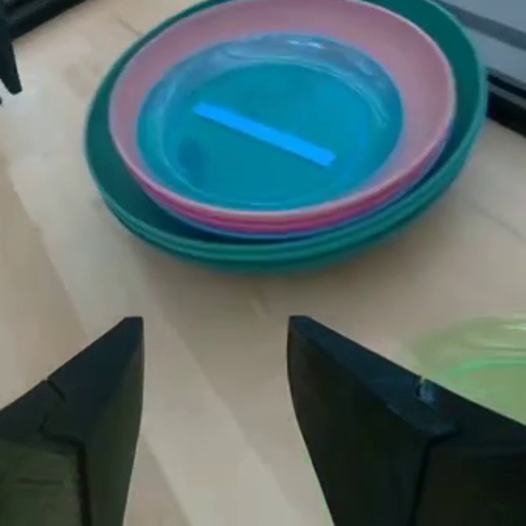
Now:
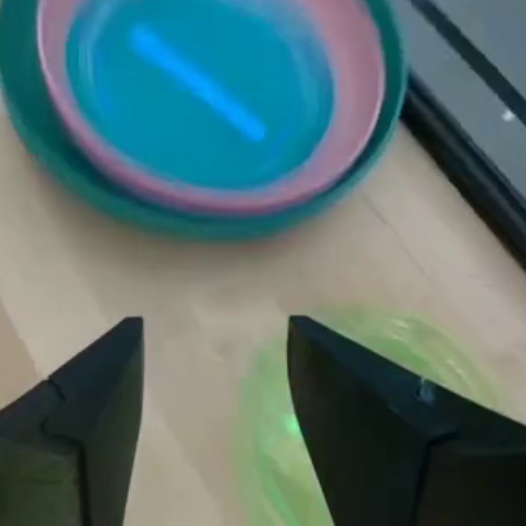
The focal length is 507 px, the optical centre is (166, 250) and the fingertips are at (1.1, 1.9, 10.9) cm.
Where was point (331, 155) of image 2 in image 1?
[409, 150]
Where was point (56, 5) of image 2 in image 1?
[127, 96]
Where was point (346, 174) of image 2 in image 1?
[433, 166]
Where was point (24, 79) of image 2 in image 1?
[108, 166]
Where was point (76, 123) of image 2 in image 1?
[144, 177]
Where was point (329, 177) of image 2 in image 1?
[411, 168]
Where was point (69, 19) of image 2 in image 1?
[138, 105]
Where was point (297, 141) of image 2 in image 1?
[371, 152]
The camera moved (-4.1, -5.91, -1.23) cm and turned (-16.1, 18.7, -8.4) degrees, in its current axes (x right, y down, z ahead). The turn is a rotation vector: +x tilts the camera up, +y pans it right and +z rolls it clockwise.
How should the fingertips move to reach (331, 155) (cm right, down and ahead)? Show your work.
Same point in image 1: (409, 150)
Lens distortion: small
Corrected for the turn = (409, 150) rotated by (16.1, -18.7, 8.4) degrees = (261, 33)
Parallax in y = 33 - 155 = -122 px
Pixels from centre = 33 - 250 = -217 px
Depth = (focal length * move down - pixels from centre * move ahead) / parallax = (507 * (-5.91) - (-217) * (-1.23)) / (-122) = (-2996.37 - 266.91) / (-122) = -3263.28 / (-122) = 26.7 cm
Right of the camera = (x - centre x) * depth / focal length = (331 - 166) * 26.7 / 507 = 8.7 cm
Down from the camera = (y - centre y) * depth / focal length = (155 - 250) * 26.7 / 507 = -5.0 cm
From the fingertips = (right, down, depth) - fingertips = (8.7, -5.0, 26.7) - (1.1, 1.9, 10.9) = (7.6, -6.9, 15.8) cm
Would the fingertips close on that exact spot? no
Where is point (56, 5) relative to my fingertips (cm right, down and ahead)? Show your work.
Same point in image 1: (127, 96)
Lens distortion: small
Corrected for the turn = (127, 96) rotated by (16.1, -18.7, 8.4) degrees = (-29, -121)
Parallax in y = -121 - 5 = -126 px
Pixels from centre = -121 - 250 = -371 px
Depth = (focal length * move down - pixels from centre * move ahead) / parallax = (507 * (-5.91) - (-371) * (-1.23)) / (-126) = (-2996.37 - 456.33) / (-126) = -3452.7 / (-126) = 27.4 cm
Right of the camera = (x - centre x) * depth / focal length = (56 - 166) * 27.4 / 507 = -5.9 cm
Down from the camera = (y - centre y) * depth / focal length = (5 - 250) * 27.4 / 507 = -13.2 cm
From the fingertips = (right, down, depth) - fingertips = (-5.9, -13.2, 27.4) - (1.1, 1.9, 10.9) = (-7.0, -15.1, 16.5) cm
Would the fingertips close on that exact spot? no
